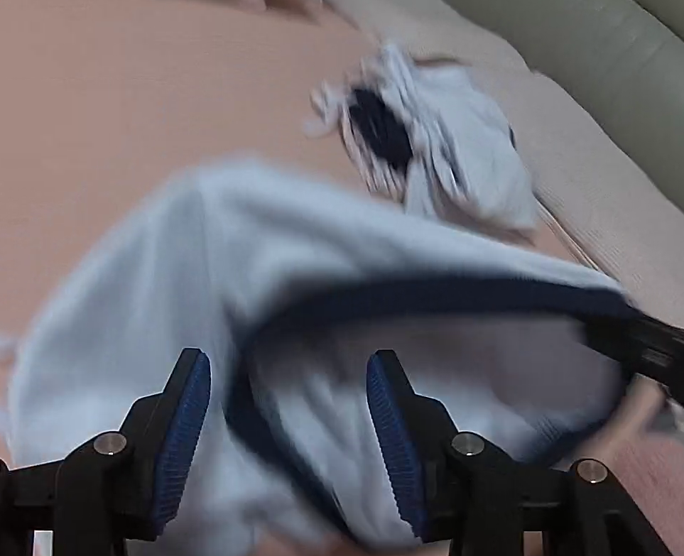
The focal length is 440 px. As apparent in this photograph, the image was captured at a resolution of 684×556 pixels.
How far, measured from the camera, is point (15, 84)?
0.305 metres

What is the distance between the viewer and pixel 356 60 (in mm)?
642

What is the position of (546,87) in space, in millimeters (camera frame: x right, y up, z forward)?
(448, 389, 793)

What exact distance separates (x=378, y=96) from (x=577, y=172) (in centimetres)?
38.9

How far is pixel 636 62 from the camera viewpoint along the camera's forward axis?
2.317 feet

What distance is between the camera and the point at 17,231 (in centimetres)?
23.2

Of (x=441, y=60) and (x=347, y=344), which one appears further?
(x=441, y=60)

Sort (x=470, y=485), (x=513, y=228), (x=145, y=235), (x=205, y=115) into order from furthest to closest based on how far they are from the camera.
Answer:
1. (x=513, y=228)
2. (x=205, y=115)
3. (x=145, y=235)
4. (x=470, y=485)

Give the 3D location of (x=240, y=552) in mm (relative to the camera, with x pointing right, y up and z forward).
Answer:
(-47, -143, 188)

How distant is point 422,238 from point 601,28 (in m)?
0.992

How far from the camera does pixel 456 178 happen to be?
396mm

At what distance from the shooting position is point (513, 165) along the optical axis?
1.569ft

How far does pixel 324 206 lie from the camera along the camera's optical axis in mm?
152

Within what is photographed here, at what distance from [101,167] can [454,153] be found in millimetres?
321

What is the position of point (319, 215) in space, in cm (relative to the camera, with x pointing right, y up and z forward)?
(-0.8, 2.2, 15.1)

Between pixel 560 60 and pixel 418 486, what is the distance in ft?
3.467

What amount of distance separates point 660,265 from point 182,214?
0.657m

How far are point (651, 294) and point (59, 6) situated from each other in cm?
90.2

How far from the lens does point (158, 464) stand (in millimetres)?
74

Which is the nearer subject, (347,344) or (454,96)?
(347,344)

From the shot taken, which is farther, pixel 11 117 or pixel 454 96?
pixel 454 96

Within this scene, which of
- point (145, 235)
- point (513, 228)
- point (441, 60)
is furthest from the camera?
point (441, 60)

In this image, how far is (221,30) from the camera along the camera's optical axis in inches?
20.73
